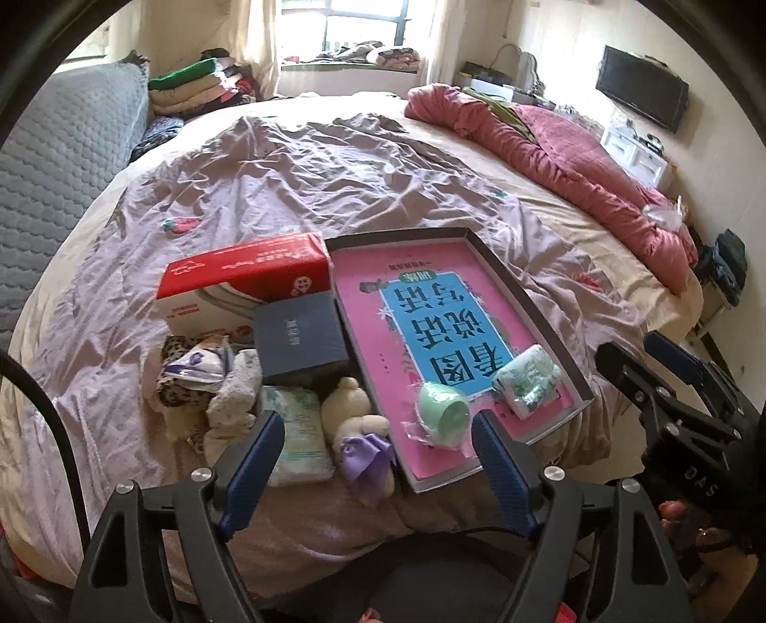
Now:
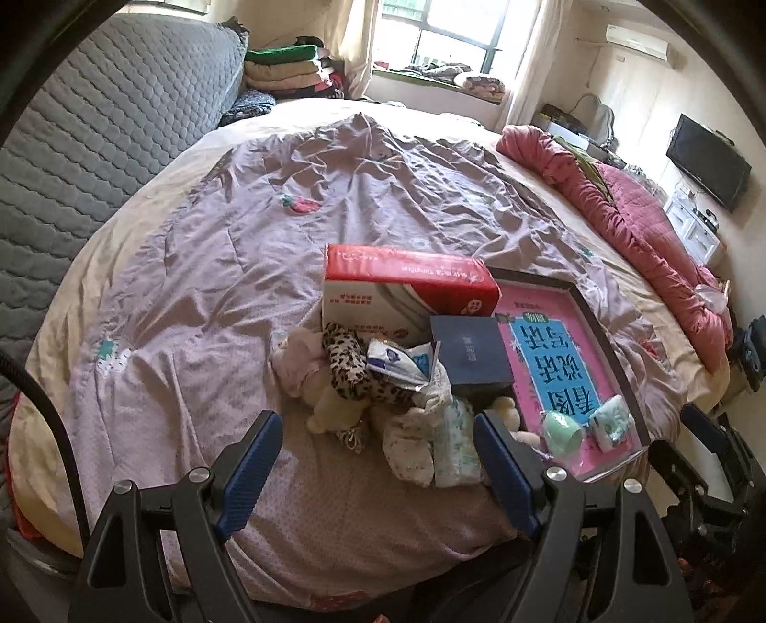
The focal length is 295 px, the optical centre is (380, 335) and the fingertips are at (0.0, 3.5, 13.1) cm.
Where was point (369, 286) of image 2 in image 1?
[192, 294]
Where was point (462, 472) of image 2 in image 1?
[285, 470]
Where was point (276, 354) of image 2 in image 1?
[142, 376]
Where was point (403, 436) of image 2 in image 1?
[216, 436]
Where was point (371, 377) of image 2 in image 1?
[173, 384]
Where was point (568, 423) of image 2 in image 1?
[441, 396]
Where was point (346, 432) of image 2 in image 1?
[195, 437]
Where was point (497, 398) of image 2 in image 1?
[340, 380]
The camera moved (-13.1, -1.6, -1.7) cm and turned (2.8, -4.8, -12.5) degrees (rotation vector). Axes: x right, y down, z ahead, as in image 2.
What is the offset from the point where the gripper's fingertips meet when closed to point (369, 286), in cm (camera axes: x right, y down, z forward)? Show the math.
Match in image 1: (192, 294)
Lens distortion: too large to triangulate
Estimated depth ~ 25.6 cm
Right of the camera = (x - centre x) * depth / focal length = (369 - 380) * 25.6 / 295 = -1.0 cm
Down from the camera = (y - centre y) * depth / focal length = (286 - 335) * 25.6 / 295 = -4.3 cm
From the fingertips = (right, down, depth) - fingertips = (-1.0, -4.3, 25.6) - (0.0, 3.5, 13.1) = (-1.0, -7.8, 12.5) cm
Would the fingertips close on that exact spot? no
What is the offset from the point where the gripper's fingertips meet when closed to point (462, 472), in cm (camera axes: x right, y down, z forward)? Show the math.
Match in image 1: (285, 470)
Lens distortion: too large to triangulate
Estimated depth ~ 20.0 cm
Right of the camera ~ 6.2 cm
Down from the camera ~ 10.4 cm
From the fingertips = (right, down, depth) - fingertips = (6.2, 10.4, 20.0) - (0.0, 3.5, 13.1) = (6.2, 6.9, 6.9) cm
Would the fingertips close on that exact spot? no
